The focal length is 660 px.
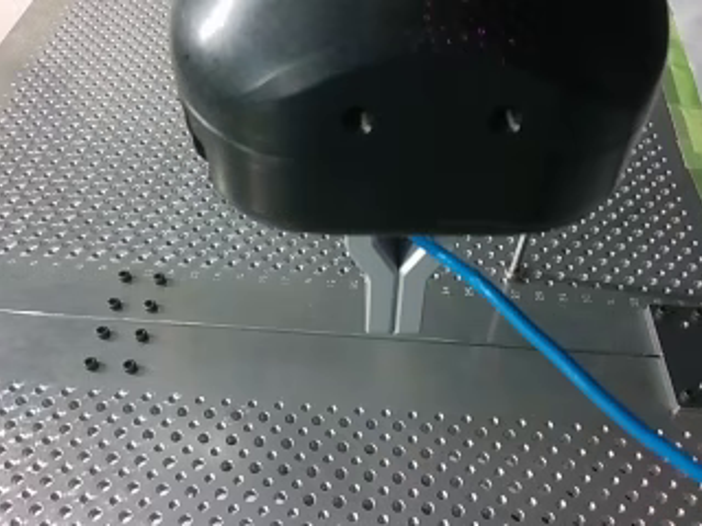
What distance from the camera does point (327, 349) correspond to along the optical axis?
0.53m

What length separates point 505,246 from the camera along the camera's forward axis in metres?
0.61

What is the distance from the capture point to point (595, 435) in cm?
48.6

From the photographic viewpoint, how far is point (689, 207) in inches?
25.78

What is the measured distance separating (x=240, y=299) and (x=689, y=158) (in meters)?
0.49

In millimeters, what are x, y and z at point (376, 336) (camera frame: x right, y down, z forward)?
(20, 60, 538)

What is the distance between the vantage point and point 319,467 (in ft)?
1.52

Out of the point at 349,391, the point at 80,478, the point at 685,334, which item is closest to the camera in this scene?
the point at 80,478

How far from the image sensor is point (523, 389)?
511mm

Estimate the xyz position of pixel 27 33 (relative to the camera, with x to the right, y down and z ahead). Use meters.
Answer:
(-0.402, -0.284, 0.837)

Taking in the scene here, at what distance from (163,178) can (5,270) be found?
0.17 m

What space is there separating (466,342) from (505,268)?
9.3 cm

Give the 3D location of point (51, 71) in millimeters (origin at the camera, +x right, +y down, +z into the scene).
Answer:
(-348, -223, 782)

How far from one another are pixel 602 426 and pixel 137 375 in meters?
0.35

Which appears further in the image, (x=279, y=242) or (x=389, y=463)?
(x=279, y=242)

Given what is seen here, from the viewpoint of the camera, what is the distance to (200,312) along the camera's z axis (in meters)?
0.55

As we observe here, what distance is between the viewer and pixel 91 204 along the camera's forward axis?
0.64 metres

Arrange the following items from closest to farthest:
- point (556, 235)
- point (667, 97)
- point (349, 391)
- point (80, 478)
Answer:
point (80, 478) < point (349, 391) < point (556, 235) < point (667, 97)

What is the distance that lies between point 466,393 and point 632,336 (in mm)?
154

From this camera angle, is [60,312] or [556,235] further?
[556,235]

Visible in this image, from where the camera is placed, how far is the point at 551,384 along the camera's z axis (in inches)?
20.27

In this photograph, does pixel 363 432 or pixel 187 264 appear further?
pixel 187 264

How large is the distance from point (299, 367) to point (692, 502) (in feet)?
0.96
